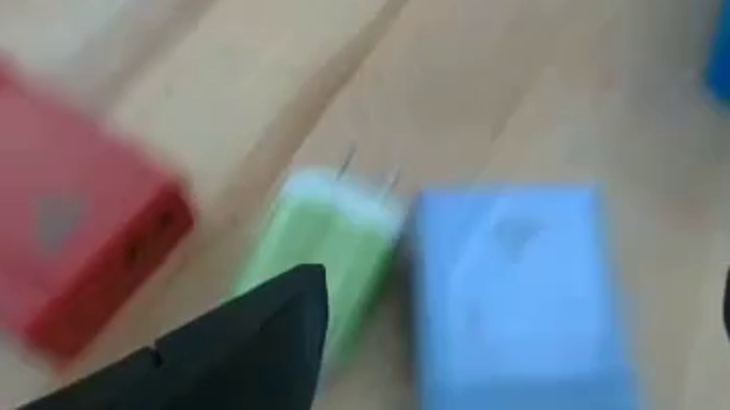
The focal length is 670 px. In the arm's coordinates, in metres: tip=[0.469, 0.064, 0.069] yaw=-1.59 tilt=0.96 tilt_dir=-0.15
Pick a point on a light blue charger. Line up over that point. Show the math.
Light blue charger: at (518, 308)
Where the gripper would land: (484, 355)
Error right in the picture ~ 0.007 m
Error up in the picture ~ 0.010 m
Picture right, in the arm's axes = (cos(yaw), sin(yaw)) = (cos(-1.59), sin(-1.59)) = (-0.019, -1.000)
Picture up, in the arm's axes = (-sin(yaw), cos(yaw)) = (1.000, -0.019)
Move = error right * picture right + error up * picture up = 0.007 * (-0.019, -1.000) + 0.010 * (1.000, -0.019) = (0.010, -0.007) m
New position = tip + move = (0.469, 0.064) + (0.010, -0.007) = (0.479, 0.057) m
Distance to move = sqrt(0.010**2 + (-0.007)**2) = 0.012 m
Lined up already (within 0.02 m)? 0.012 < 0.02, so yes
